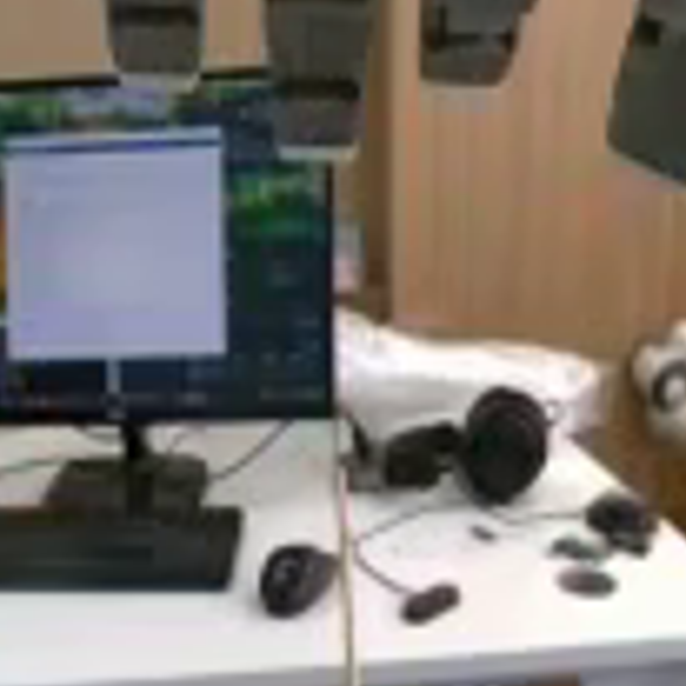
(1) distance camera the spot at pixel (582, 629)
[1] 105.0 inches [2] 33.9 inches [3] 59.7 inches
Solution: [2] 33.9 inches
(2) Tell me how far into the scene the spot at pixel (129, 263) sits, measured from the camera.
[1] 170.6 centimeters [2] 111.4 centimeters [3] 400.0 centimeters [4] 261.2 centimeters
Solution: [2] 111.4 centimeters
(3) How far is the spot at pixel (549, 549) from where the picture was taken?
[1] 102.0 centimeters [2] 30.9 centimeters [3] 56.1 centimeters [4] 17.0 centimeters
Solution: [1] 102.0 centimeters
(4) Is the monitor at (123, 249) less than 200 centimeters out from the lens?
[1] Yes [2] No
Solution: [1] Yes
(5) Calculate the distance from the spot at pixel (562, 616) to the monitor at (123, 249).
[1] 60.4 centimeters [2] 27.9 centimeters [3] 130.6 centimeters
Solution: [1] 60.4 centimeters
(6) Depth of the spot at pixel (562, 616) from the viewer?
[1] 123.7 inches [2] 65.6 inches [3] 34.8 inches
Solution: [3] 34.8 inches
